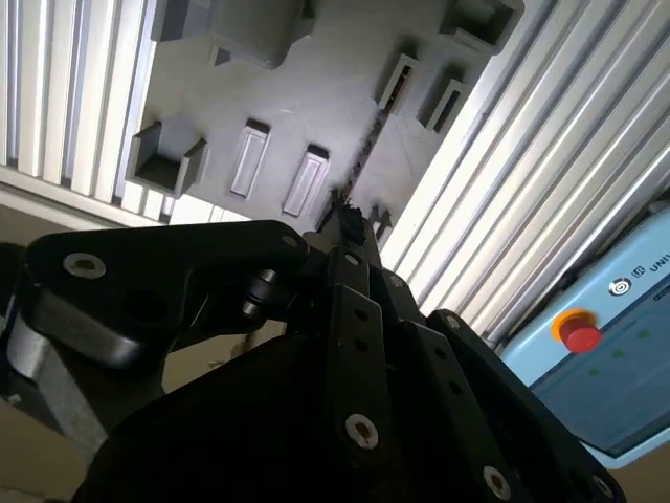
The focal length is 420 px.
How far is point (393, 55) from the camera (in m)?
0.274
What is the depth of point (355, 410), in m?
0.066
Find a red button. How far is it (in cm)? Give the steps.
Pixel: (580, 335)
Endpoints: (567, 346), (590, 323)
Span in pixels = sqrt((590 - 567)^2 + (346 - 323)^2) = 33 px
Real span: about 2.6 cm
Depth = focal length * real span / span in pixels = 420 * 2.6 / 33 = 33.1 cm
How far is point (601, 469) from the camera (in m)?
0.083
